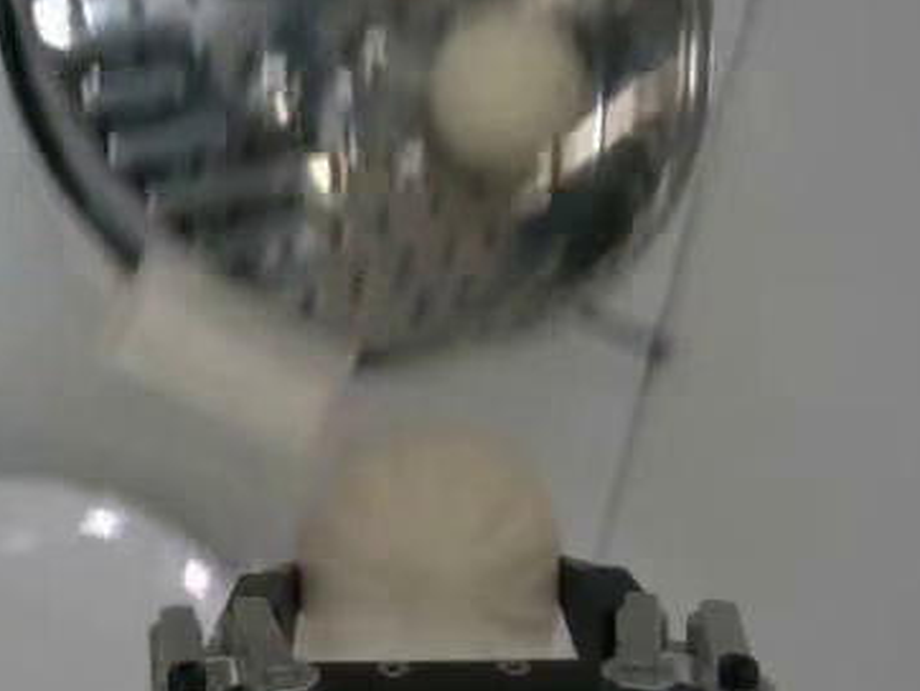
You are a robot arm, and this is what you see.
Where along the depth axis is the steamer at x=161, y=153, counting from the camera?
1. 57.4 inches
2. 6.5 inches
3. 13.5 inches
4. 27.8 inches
3

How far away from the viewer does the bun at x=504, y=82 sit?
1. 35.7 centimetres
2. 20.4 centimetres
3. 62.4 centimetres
1

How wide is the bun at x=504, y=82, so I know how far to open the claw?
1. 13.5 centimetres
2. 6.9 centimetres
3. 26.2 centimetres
2

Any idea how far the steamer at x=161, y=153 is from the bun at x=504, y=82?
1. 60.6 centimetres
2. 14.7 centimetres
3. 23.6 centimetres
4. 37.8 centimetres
2

